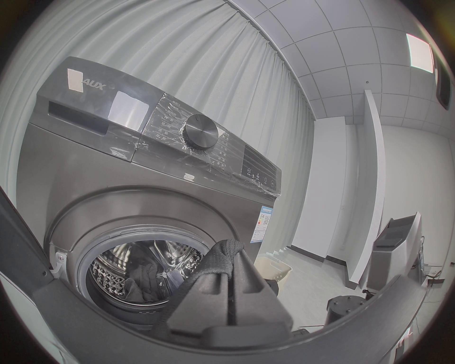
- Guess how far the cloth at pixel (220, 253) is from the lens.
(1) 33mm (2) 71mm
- (2)
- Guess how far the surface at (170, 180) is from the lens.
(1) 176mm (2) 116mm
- (1)
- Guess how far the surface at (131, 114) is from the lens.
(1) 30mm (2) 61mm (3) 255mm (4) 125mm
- (4)
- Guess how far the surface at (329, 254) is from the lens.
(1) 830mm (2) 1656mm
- (2)
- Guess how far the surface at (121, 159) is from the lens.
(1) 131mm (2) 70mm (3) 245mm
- (1)
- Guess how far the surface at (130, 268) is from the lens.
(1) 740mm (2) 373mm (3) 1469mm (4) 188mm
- (2)
